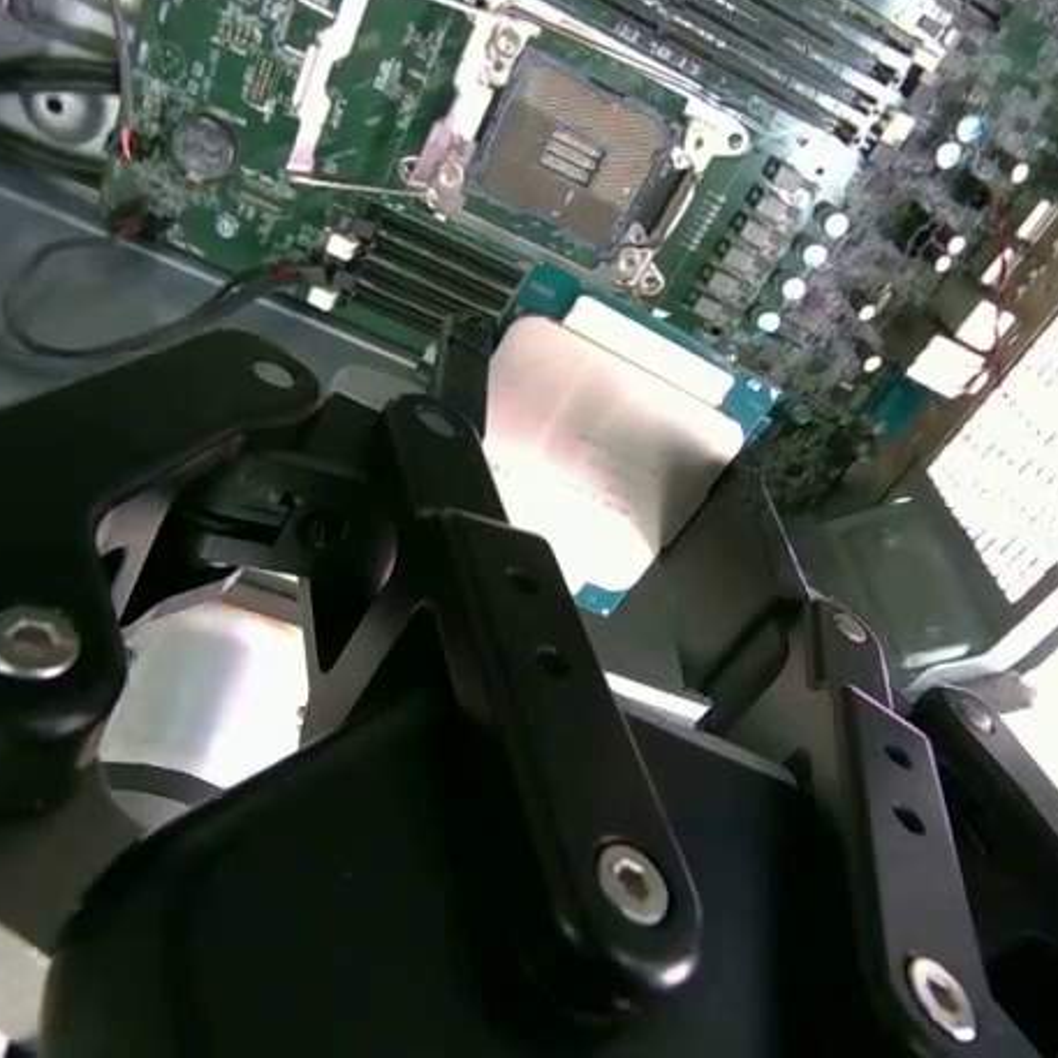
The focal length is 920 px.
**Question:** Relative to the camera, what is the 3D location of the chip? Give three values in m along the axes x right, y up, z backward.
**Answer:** (0.019, 0.114, -0.306)

